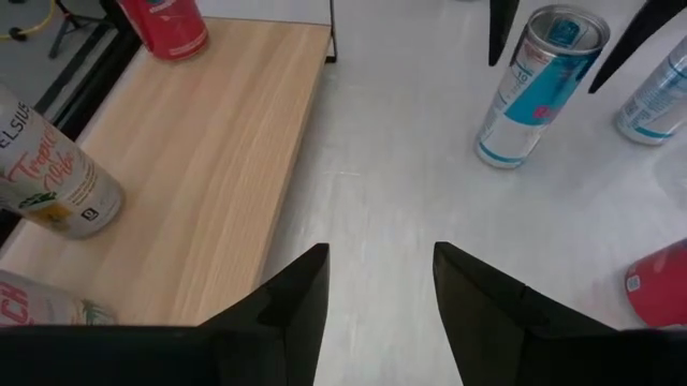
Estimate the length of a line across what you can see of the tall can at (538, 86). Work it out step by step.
Actual size ≈ 5.0 cm
Edges: (508, 67), (564, 104)
Apparent size = sqrt((564 - 508)^2 + (104 - 67)^2) = 67 px
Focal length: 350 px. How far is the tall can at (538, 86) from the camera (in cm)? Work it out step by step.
Depth = focal length * actual size / apparent size = 350 * 5.0 / 67 = 26.1 cm
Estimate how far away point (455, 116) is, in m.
0.372
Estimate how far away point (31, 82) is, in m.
1.636
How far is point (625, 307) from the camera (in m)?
0.269
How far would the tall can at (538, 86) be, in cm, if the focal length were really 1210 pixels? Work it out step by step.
Depth = focal length * actual size / apparent size = 1210 * 5.0 / 67 = 90.3 cm
